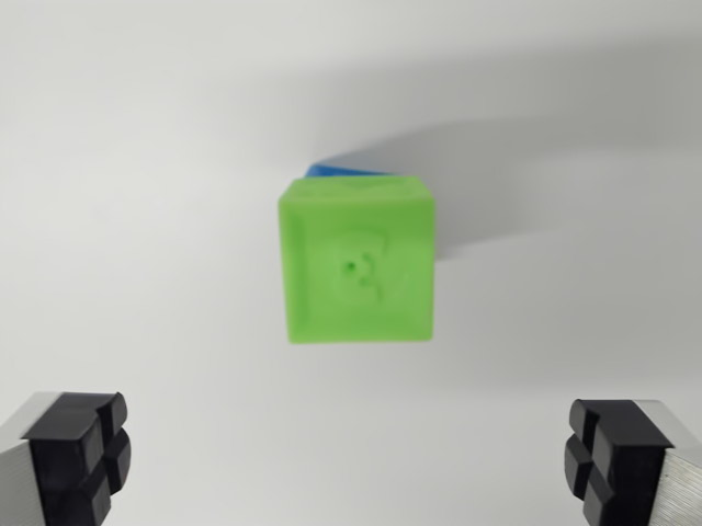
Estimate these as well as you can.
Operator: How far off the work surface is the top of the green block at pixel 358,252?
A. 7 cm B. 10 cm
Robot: B
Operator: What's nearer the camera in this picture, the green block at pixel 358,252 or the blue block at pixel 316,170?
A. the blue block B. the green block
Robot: B
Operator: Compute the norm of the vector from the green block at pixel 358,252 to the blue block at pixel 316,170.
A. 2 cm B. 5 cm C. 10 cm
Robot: C
